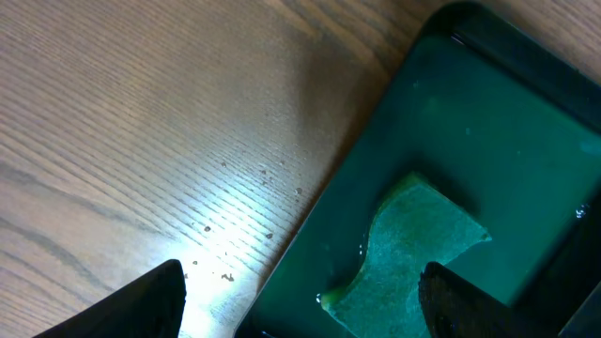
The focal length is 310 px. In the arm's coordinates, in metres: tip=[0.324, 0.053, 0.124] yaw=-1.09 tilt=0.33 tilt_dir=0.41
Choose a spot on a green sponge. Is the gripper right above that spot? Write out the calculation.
Green sponge: at (423, 231)
Going straight down, the gripper lands at: (297, 192)
Error right in the image ≈ 0.083 m
Error up in the image ≈ -0.020 m
Image right, in the arm's axes = (cos(yaw), sin(yaw)) = (cos(-1.09), sin(-1.09)) = (0.462, -0.887)
Image up, in the arm's axes = (-sin(yaw), cos(yaw)) = (0.887, 0.462)
Move = error right × image right + error up × image up = 0.083 × (0.462, -0.887) + (-0.020) × (0.887, 0.462) = (0.021, -0.083) m
Goal = tip + move = (0.324, 0.053) + (0.021, -0.083) = (0.345, -0.030) m
Distance to move = √(0.021² + (-0.083)²) = 0.086 m
Lined up (within 0.02 m)? 0.086 ≥ 0.02, so no
